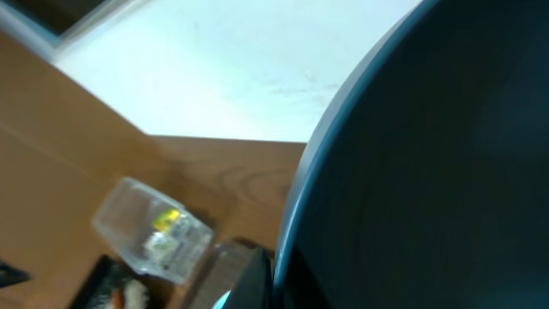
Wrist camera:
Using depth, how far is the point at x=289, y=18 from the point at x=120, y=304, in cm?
Around 64.3 centimeters
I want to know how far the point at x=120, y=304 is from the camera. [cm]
Around 68.9 centimeters
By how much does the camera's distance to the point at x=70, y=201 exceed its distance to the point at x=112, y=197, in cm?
Around 22.7 centimeters
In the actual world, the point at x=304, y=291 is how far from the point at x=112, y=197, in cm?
Around 83.6 centimeters
